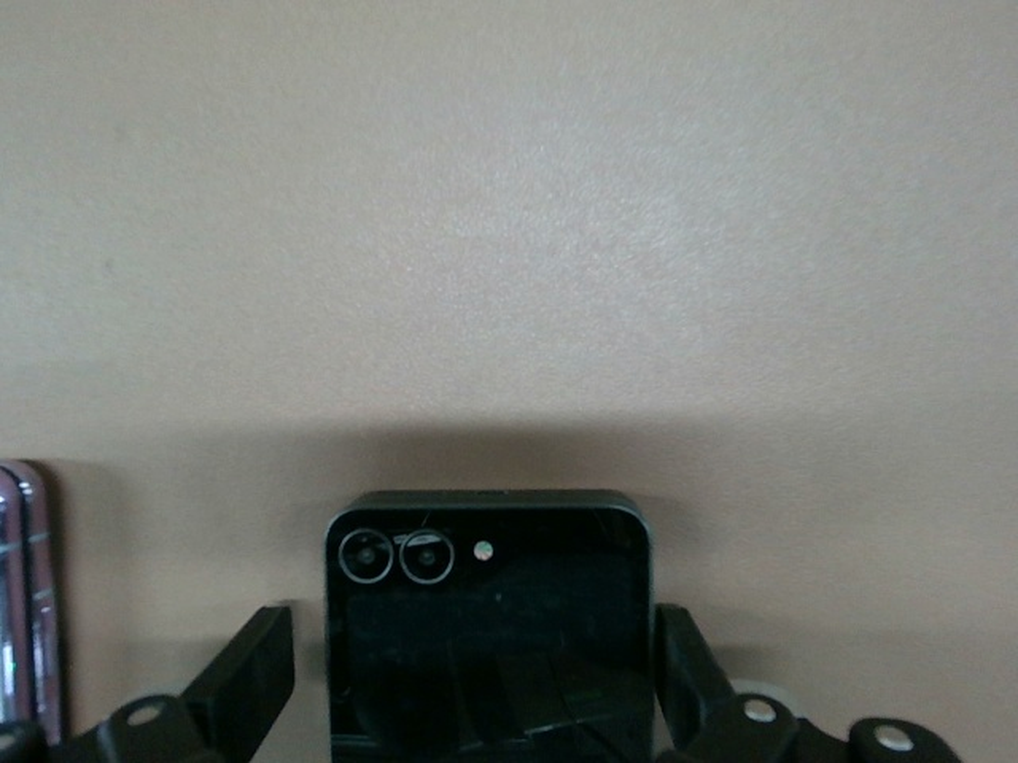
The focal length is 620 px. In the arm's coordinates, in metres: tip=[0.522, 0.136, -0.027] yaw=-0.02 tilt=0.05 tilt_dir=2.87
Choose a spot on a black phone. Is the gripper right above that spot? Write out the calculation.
Black phone: at (490, 628)
Spot straight below the gripper: (475, 621)
Offset right in the image ≈ 0.008 m
Offset up in the image ≈ 0.012 m
Image right, in the arm's axes = (cos(yaw), sin(yaw)) = (cos(-0.02), sin(-0.02)) = (1.000, -0.020)
Image up, in the arm's axes = (-sin(yaw), cos(yaw)) = (0.020, 1.000)
Move = offset right × image right + offset up × image up = 0.008 × (1.000, -0.020) + 0.012 × (0.020, 1.000) = (0.008, 0.012) m
Target = tip + move = (0.522, 0.136) + (0.008, 0.012) = (0.530, 0.148) m
Distance to move = √(0.008² + 0.012²) = 0.014 m
Lined up (within 0.02 m)? 0.014 < 0.02, so yes
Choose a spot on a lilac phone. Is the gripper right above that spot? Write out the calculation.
Lilac phone: at (24, 596)
Spot straight below the gripper: (475, 621)
Offset right in the image ≈ -0.099 m
Offset up in the image ≈ 0.018 m
Image right, in the arm's axes = (cos(yaw), sin(yaw)) = (cos(-0.02), sin(-0.02)) = (1.000, -0.020)
Image up, in the arm's axes = (-sin(yaw), cos(yaw)) = (0.020, 1.000)
Move = offset right × image right + offset up × image up = -0.099 × (1.000, -0.020) + 0.018 × (0.020, 1.000) = (-0.099, 0.020) m
Target = tip + move = (0.522, 0.136) + (-0.099, 0.020) = (0.423, 0.156) m
Distance to move = √((-0.099)² + 0.020²) = 0.101 m
Lined up (within 0.02 m)? 0.101 ≥ 0.02, so no
